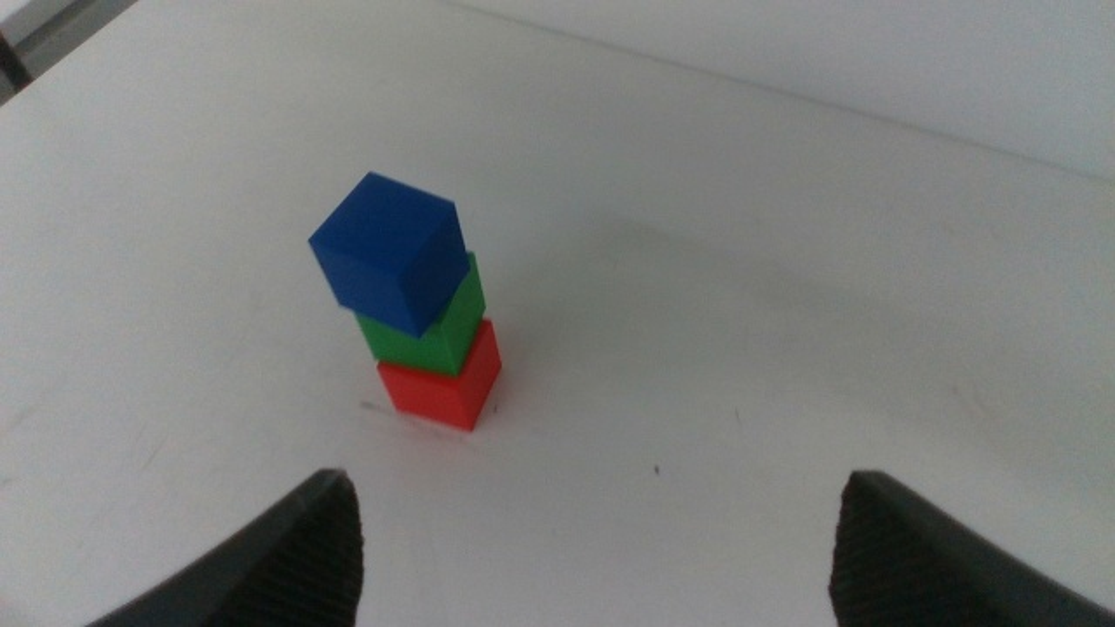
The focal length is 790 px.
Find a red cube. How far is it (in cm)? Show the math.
Position in the image: (443, 399)
Edges: (396, 409), (500, 365)
Size in pixels = sqrt((500 - 396)**2 + (409 - 365)**2) = 113 px
Physical size ~ 6.7 cm
Depth = focal length * physical size / size in pixels = 790 * 6.7 / 113 = 46.8 cm
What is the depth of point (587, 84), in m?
0.652
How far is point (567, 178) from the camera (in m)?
0.589
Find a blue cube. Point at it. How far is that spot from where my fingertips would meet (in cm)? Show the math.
Where the fingertips would meet: at (594, 529), depth ~ 11.9 cm
Blue cube: at (389, 242), depth ~ 36.1 cm
Forward = object depth - fingertip depth = 36.1 - 11.9 = 24.2 cm
Right of the fingertips ~ -7.9 cm
Down from the fingertips ~ -6.6 cm
Distance = sqrt(forward**2 + right**2 + down**2) = sqrt(24.2**2 + (-7.9)**2 + (-6.6)**2) = 26.3 cm
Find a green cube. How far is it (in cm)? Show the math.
Position in the image: (436, 354)
Edges: (380, 360), (484, 302)
Size in pixels = sqrt((484 - 380)**2 + (360 - 302)**2) = 119 px
Physical size ~ 6.6 cm
Depth = focal length * physical size / size in pixels = 790 * 6.6 / 119 = 43.8 cm
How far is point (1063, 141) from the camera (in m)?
0.552
